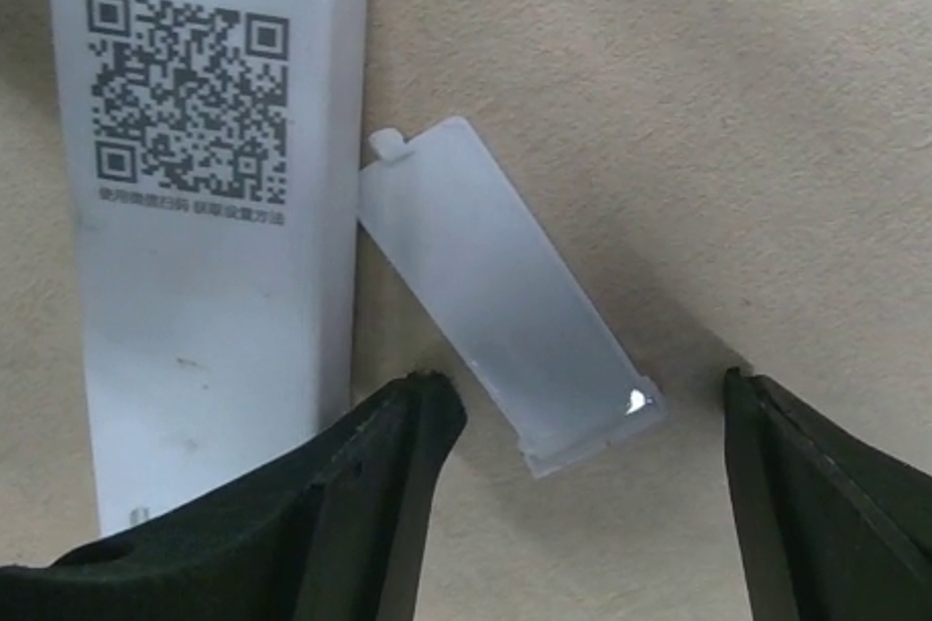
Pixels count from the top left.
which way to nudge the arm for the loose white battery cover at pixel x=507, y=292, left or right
left
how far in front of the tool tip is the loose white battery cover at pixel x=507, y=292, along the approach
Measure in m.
0.008 m
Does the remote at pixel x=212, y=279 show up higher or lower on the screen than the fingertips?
higher
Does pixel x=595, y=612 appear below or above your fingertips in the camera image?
below
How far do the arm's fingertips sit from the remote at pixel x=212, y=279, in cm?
5.9 cm
